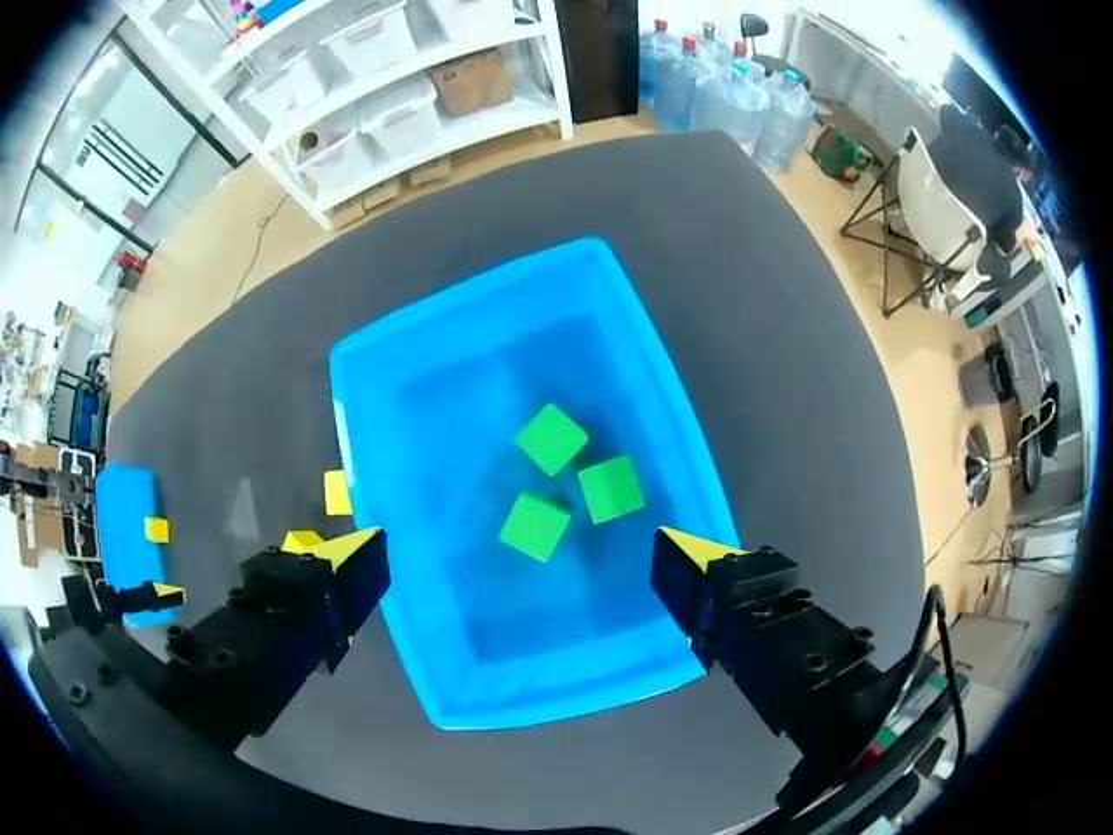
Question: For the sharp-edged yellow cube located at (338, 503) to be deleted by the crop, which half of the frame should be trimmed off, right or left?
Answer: Left

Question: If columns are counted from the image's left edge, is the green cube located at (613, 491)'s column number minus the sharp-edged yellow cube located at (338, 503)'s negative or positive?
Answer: Positive

